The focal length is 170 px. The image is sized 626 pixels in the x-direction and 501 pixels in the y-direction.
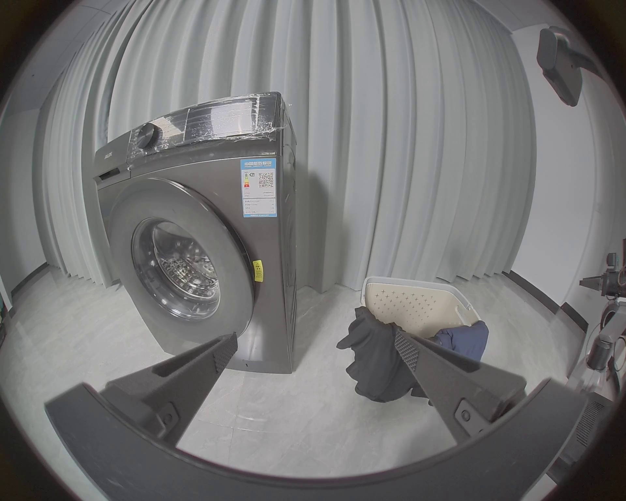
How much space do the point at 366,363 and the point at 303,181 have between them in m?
0.801

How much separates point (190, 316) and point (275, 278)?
298 millimetres

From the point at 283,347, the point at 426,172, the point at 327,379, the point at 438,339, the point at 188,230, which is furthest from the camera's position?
the point at 426,172

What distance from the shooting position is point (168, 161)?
0.831 feet

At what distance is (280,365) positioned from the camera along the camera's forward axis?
52.0 cm

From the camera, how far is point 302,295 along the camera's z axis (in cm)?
103.1

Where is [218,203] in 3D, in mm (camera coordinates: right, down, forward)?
(-184, -92, 298)

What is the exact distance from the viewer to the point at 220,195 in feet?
0.958

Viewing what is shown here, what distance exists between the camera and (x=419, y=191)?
861 millimetres

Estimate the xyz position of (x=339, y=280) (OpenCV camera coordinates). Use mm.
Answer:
(175, 198, 1107)

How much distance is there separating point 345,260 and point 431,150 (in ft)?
2.712

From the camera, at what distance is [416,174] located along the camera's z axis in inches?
32.95

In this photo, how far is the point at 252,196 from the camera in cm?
29.8

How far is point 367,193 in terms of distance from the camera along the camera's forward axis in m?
0.823

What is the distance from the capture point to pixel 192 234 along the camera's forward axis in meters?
0.300

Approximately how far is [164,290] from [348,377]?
0.719 metres

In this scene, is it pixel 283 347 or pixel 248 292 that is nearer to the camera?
pixel 248 292

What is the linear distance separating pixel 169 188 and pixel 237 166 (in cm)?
13.5

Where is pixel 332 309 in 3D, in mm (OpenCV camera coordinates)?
(110, 332, 918)

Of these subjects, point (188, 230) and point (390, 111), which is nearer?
point (188, 230)

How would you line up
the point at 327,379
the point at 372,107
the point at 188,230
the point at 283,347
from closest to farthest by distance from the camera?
the point at 188,230
the point at 283,347
the point at 327,379
the point at 372,107

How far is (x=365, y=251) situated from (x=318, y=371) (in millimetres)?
654
